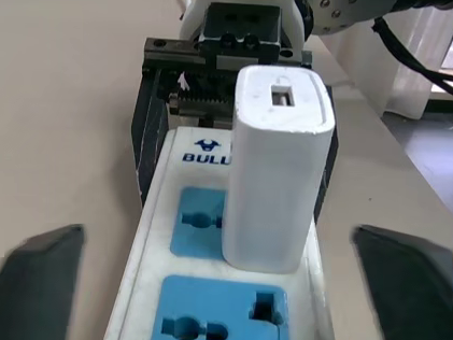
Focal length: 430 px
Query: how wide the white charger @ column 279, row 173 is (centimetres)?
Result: 2.3 centimeters.
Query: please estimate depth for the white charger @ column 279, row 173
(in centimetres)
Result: 10.5 centimeters.
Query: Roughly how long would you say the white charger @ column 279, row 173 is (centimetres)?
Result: 5.9 centimeters.
